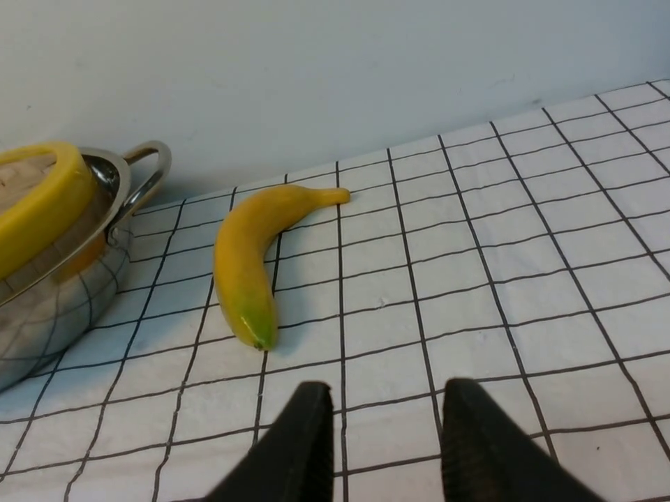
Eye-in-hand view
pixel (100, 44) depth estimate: 19.3 inches
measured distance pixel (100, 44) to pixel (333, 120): 7.5 inches
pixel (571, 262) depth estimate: 14.6 inches
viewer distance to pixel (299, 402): 4.1 inches
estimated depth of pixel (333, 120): 21.3 inches
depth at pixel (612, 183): 16.8 inches
